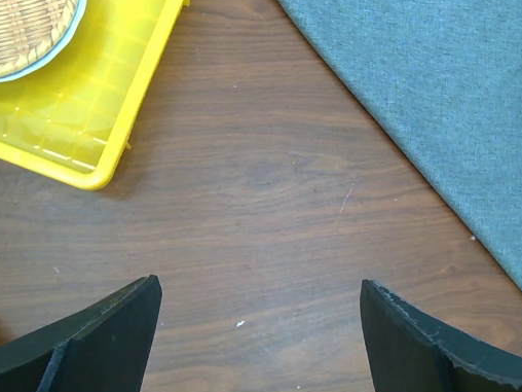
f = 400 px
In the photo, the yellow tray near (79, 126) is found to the left of the gripper.
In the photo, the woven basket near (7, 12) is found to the left of the gripper.
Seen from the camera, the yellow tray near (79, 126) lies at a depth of 36 centimetres.
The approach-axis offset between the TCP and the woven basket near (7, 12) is 26 centimetres.
